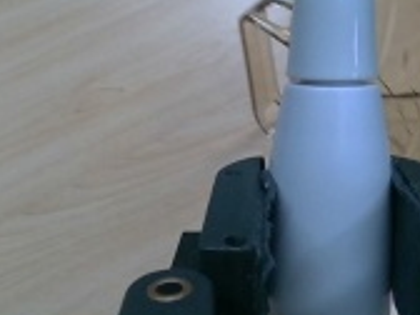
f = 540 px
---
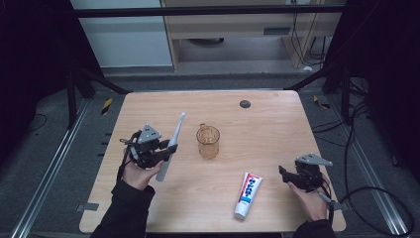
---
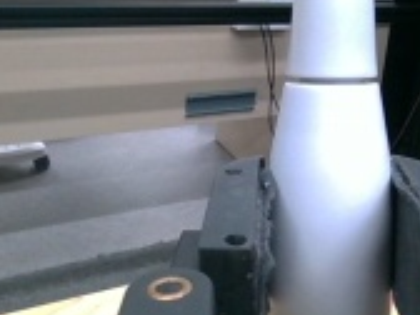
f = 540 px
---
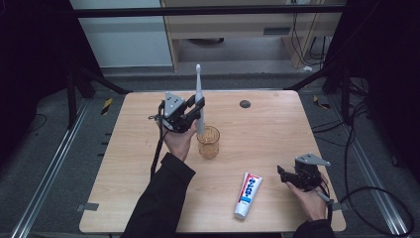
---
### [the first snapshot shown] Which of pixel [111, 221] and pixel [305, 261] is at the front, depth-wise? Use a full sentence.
In the comparison between pixel [111, 221] and pixel [305, 261], the closer to the camera is pixel [305, 261].

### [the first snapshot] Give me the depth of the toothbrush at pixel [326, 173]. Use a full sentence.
The toothbrush at pixel [326, 173] is at a depth of 91 mm.

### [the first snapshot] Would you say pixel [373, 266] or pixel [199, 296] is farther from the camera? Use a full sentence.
Seen from the camera, of pixel [373, 266] and pixel [199, 296] the further one is pixel [373, 266].

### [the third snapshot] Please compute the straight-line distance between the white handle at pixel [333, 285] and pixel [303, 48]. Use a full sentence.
distance from the white handle at pixel [333, 285] to pixel [303, 48] is roughly 42 mm

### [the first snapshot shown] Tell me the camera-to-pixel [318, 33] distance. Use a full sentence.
Pixel [318, 33] lies at roughly 94 mm from the camera.

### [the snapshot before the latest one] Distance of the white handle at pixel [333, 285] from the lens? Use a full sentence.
The z-distance from the camera to the white handle at pixel [333, 285] is 93 mm.

